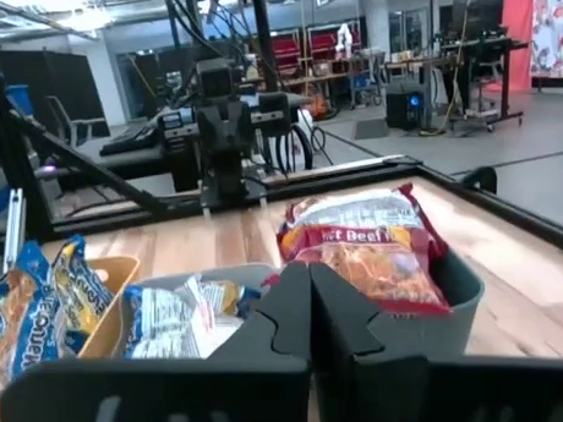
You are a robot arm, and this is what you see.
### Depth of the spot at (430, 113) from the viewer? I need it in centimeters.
518.1 centimeters

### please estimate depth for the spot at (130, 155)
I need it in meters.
1.133 meters

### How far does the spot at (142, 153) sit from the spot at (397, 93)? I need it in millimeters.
4826 millimeters

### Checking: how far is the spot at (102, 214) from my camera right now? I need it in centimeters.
78.2 centimeters

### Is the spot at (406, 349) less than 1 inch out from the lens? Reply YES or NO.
NO

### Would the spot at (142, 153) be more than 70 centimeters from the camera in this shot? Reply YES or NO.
YES

